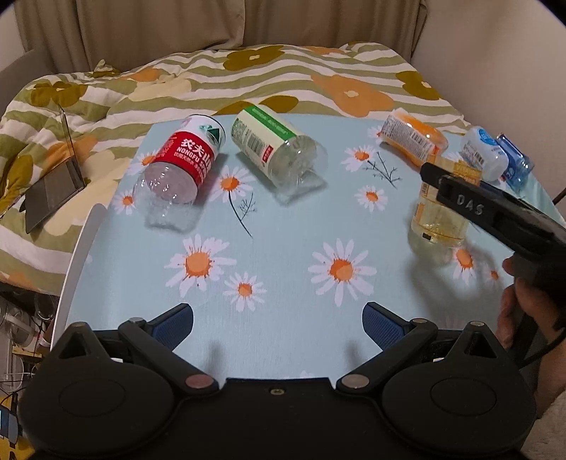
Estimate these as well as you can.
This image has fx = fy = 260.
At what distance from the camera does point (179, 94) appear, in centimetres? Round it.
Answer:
It's 75cm away.
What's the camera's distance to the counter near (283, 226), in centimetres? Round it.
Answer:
I'd estimate 26cm.
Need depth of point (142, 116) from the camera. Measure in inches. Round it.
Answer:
Maybe 27in.
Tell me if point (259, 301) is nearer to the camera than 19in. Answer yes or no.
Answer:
Yes
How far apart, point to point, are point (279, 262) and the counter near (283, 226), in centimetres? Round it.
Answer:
Looks like 4cm.
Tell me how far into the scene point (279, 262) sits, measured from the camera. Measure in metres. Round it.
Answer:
0.24m or so.
